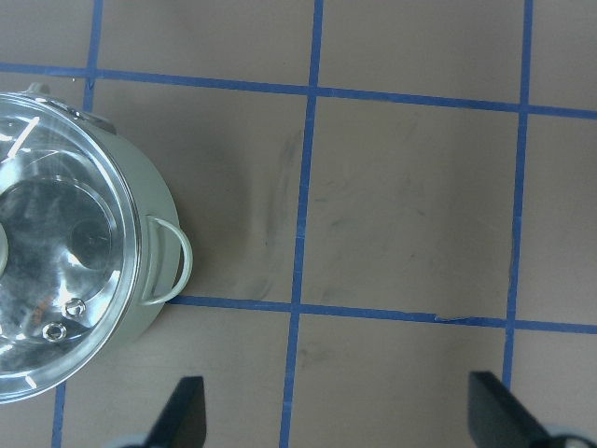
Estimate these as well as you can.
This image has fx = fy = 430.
Between the spot at pixel x=314, y=186 and the spot at pixel x=69, y=152, the one more in the foreground is the spot at pixel x=69, y=152.
The camera depth at the spot at pixel x=551, y=207 is 47 cm.
Going straight from the spot at pixel x=551, y=207 to the spot at pixel x=449, y=294 covers 15 cm.
